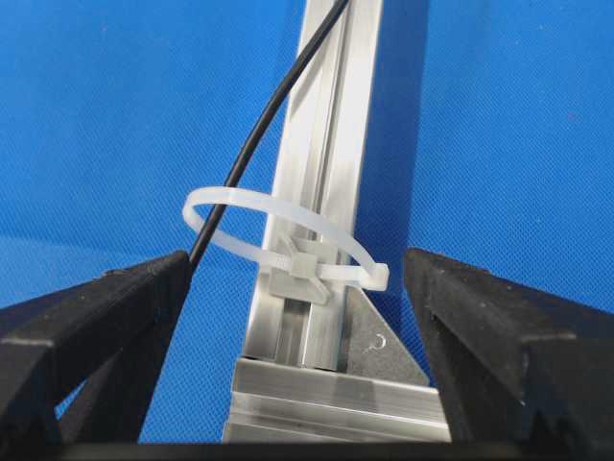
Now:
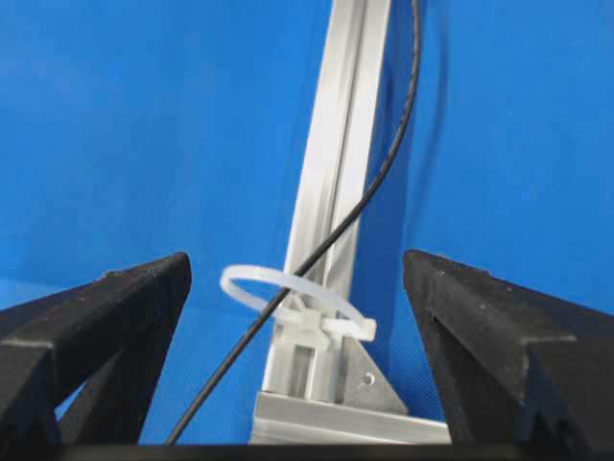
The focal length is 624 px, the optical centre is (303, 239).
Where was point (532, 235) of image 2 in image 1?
[574, 166]
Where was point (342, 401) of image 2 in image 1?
[344, 369]
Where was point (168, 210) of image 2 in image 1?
[125, 136]
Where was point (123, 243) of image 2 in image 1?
[69, 176]
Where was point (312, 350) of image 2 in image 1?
[306, 303]
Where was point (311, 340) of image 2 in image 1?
[305, 291]
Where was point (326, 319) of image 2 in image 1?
[324, 265]
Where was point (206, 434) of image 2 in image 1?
[174, 411]
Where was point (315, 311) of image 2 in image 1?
[309, 256]
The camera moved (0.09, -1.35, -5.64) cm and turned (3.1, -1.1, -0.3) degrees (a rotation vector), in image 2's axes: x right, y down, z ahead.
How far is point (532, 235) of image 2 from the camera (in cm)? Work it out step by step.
In image 1: (574, 166)
Lens distortion: small
Corrected for the turn = (574, 166) rotated by (-3.1, 1.1, 0.3) degrees = (587, 201)
Parallax in x = 587 - 532 = 55 px
Pixels from centre = 587 - 303 = 284 px
Depth = (focal length · move right - pixels from centre · move ahead) / parallax = (624 · 0.09 - 284 · (-5.64)) / 55 = (56.16 - (-1601.76)) / 55 = 1657.92 / 55 = 30.1 cm
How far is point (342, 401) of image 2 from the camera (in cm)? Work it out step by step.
In image 1: (344, 369)
Lens distortion: small
Corrected for the turn = (344, 369) rotated by (-3.1, 1.1, 0.3) degrees = (356, 405)
Parallax in x = 356 - 342 = 14 px
Pixels from centre = 356 - 303 = 53 px
Depth = (focal length · move right - pixels from centre · move ahead) / parallax = (624 · 0.09 - 53 · (-5.64)) / 14 = (56.16 - (-298.92)) / 14 = 355.08 / 14 = 25.4 cm
